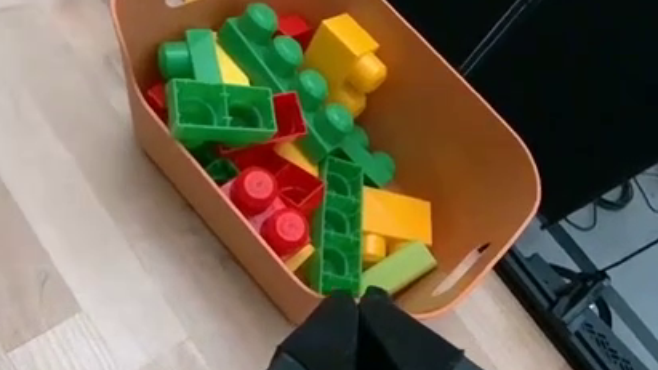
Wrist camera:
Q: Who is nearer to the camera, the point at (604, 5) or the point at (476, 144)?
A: Comparing how far the point at (604, 5) and the point at (476, 144) are from the camera, the nearer is the point at (476, 144).
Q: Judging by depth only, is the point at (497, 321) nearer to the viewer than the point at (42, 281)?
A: no
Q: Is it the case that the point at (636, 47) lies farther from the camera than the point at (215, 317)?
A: yes
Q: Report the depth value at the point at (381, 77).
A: From the lens, the point at (381, 77) is about 39.7 cm away.
